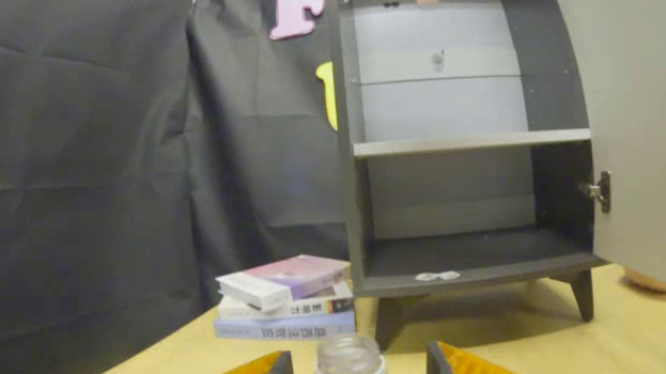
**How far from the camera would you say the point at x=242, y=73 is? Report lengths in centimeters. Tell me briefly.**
Relative to the camera, the point at x=242, y=73 sits at a depth of 112.8 cm.

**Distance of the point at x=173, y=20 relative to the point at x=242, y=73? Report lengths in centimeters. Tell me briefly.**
From the point at x=242, y=73 to the point at x=173, y=20 it is 41.7 cm.

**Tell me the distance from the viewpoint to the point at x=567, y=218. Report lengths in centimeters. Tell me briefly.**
In camera coordinates, the point at x=567, y=218 has a depth of 49.7 cm.

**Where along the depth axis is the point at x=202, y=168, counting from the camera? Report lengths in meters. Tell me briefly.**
Seen from the camera, the point at x=202, y=168 lies at a depth of 1.094 m.

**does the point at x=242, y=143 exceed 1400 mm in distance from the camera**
No.

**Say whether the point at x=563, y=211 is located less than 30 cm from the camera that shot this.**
No.

